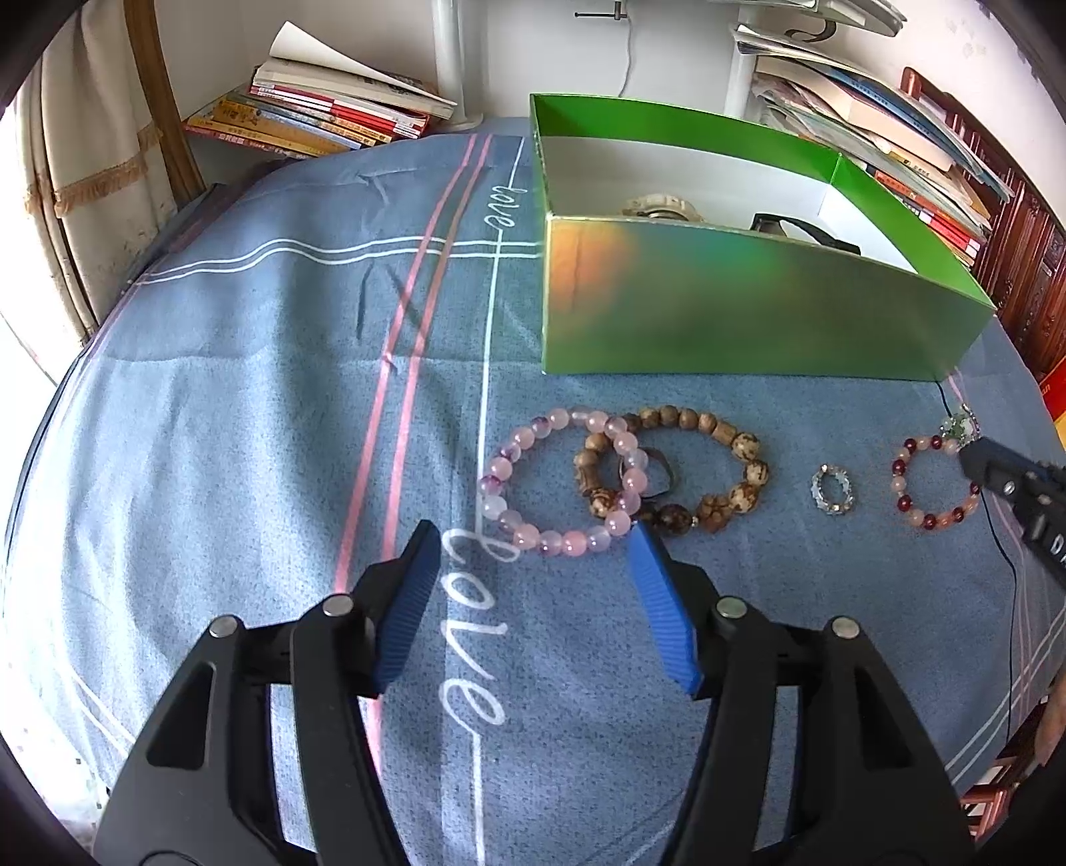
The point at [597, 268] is 6 centimeters above the table.
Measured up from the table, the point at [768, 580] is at 0 centimeters.
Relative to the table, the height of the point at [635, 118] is 6 centimeters.
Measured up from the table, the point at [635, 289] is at 5 centimeters.
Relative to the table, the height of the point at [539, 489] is 0 centimeters.
